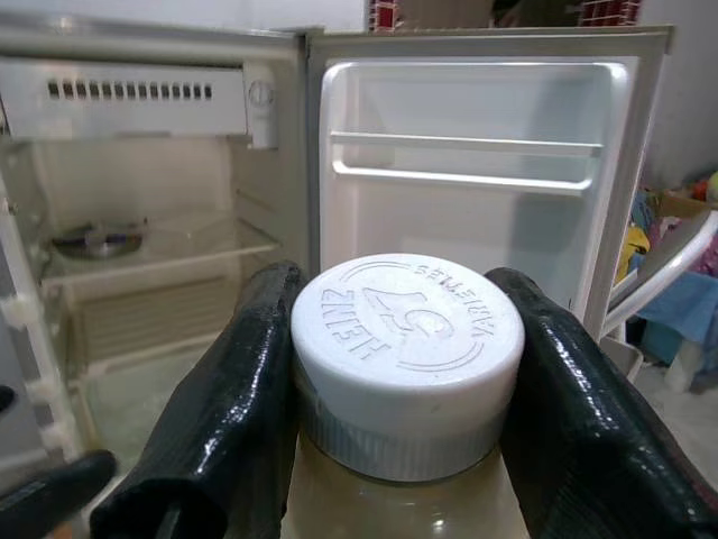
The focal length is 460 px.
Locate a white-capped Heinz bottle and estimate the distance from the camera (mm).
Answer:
[406, 359], 63 mm

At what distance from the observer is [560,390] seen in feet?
0.201

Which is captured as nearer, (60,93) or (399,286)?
(399,286)

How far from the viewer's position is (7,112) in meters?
0.564

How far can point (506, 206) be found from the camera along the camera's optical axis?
0.589 metres

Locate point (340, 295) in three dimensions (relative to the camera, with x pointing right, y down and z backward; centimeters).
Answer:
(-0.3, 0.6, -7.6)

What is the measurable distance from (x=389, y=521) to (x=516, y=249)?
22.77 inches

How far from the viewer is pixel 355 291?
3.03 inches

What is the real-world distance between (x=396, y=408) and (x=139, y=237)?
2.648 ft

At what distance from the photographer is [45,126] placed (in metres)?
0.589

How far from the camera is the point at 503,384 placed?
6.5cm

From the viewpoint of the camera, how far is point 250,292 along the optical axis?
8.0cm

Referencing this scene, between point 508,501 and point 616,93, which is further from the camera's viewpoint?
point 616,93

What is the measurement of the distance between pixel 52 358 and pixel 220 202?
0.450 metres

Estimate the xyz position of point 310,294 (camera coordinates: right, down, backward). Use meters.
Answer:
(-0.009, 0.005, -0.076)

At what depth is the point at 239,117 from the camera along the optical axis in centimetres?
71.0

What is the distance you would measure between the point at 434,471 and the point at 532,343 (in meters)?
0.024

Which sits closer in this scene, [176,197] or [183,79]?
[183,79]
